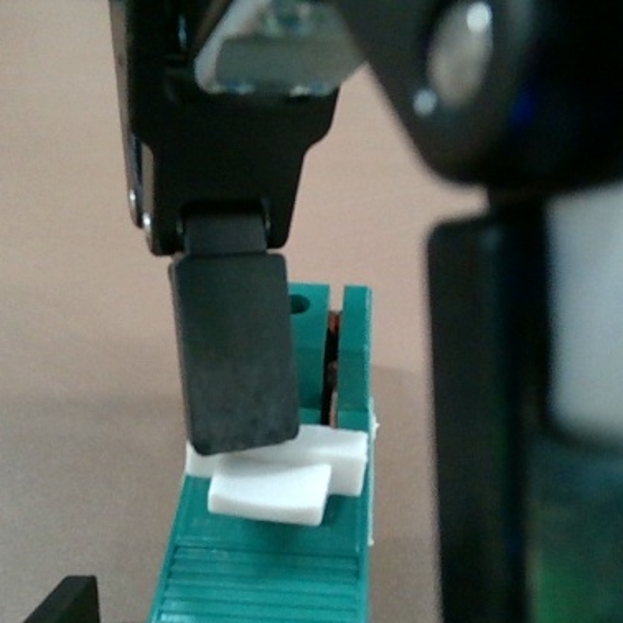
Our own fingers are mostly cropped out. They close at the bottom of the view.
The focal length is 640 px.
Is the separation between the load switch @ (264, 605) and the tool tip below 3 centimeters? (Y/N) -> N.
